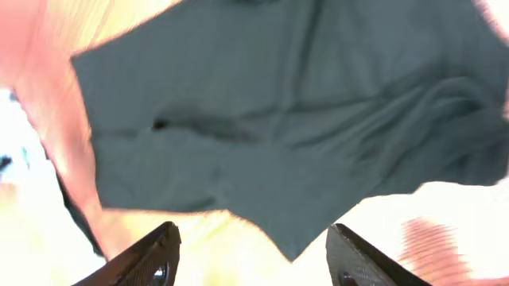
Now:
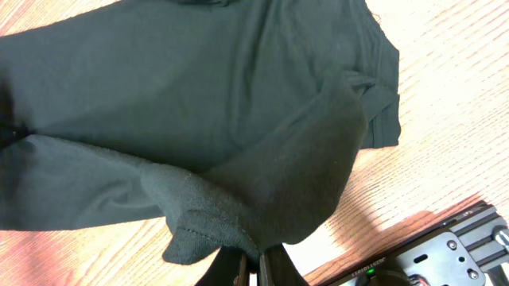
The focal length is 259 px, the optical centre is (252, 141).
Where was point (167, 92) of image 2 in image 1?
[218, 99]
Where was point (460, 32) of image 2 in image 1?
out of view
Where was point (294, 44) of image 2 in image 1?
[357, 45]
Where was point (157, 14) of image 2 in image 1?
[207, 16]
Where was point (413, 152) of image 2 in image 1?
out of view
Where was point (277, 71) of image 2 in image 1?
[335, 78]
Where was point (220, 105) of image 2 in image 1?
[270, 115]
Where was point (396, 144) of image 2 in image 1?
[498, 182]
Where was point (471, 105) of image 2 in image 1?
out of view
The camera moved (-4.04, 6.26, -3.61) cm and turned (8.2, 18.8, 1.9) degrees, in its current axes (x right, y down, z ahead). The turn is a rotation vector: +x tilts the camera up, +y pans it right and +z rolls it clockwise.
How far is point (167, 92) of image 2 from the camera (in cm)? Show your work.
Same point in image 1: (218, 99)
Lens distortion: small
With the camera's turn undone = (218, 99) rotated by (-8.2, -18.8, -1.9) degrees = (124, 137)
Disparity in y = 137 - 92 = 45 px
Pixels from centre = 137 - 141 = -4 px
Depth = (focal length · move down - pixels from centre · move ahead) / disparity = (259 · 6.26 - (-4) · (-3.61)) / 45 = (1621.34 - 14.44) / 45 = 1606.9 / 45 = 35.7 cm
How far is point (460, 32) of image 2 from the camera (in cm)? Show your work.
Same point in image 1: out of view, so can't triangulate
Estimated depth ≈ 29.2 cm
